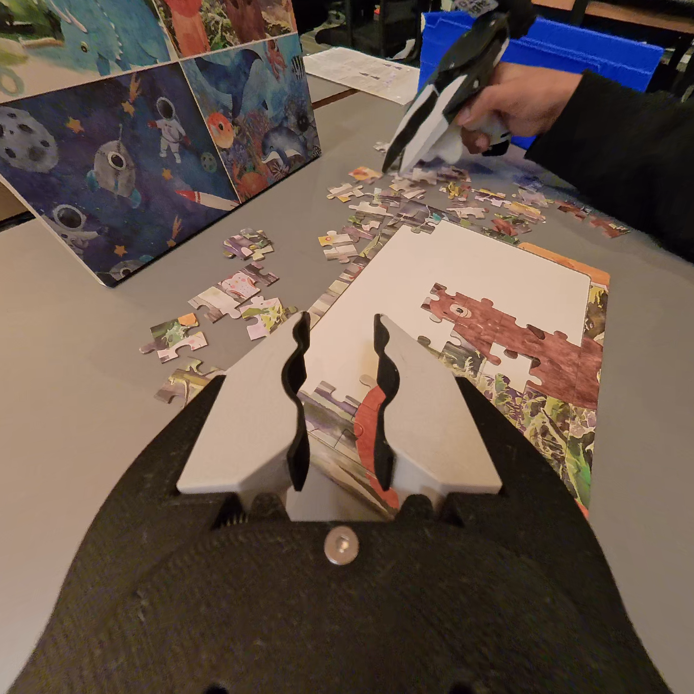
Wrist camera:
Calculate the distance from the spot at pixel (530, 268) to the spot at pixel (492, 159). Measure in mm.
233 mm
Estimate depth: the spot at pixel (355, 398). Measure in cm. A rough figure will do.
19 cm
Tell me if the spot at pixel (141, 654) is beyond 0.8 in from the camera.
yes
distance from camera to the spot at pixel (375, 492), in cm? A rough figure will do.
16 cm
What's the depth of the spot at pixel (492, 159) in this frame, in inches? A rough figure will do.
16 in
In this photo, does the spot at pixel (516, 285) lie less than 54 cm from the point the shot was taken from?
yes
